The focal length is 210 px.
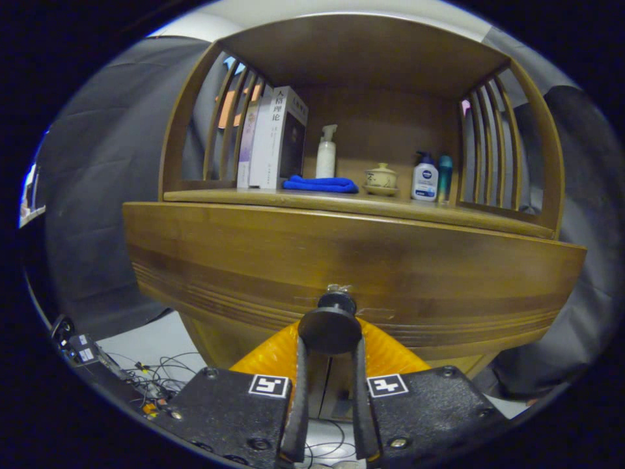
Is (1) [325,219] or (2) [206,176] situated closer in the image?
(1) [325,219]

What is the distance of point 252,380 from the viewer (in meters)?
0.06

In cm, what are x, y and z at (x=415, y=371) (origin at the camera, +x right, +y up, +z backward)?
(4.2, -6.8, -6.3)

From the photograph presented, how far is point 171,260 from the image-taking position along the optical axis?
0.16 meters

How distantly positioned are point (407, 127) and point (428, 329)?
54.2 centimetres

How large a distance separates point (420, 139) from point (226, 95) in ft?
1.57

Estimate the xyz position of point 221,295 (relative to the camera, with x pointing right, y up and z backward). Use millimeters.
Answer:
(-75, -55, -151)

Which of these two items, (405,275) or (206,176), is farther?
(206,176)

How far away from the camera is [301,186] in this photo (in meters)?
0.39

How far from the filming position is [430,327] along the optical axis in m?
0.12

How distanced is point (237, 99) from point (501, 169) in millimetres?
545

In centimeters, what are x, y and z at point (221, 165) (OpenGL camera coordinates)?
(-18.7, 15.8, -37.1)

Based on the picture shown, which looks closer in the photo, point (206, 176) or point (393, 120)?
point (206, 176)

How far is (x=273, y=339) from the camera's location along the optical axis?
0.10 meters

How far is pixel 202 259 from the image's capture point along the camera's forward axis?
0.489 feet

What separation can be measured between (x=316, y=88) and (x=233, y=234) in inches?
23.39

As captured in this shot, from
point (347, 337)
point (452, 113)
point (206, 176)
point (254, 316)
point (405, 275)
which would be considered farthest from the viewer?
point (452, 113)

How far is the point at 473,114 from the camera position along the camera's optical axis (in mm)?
289

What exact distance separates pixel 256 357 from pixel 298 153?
1.651 ft

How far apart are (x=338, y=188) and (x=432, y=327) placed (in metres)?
0.31

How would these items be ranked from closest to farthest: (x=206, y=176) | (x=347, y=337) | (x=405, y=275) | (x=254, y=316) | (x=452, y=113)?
(x=347, y=337) < (x=405, y=275) < (x=254, y=316) < (x=206, y=176) < (x=452, y=113)

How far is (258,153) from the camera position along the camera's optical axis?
39.0 centimetres

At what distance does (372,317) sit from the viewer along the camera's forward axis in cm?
12.7
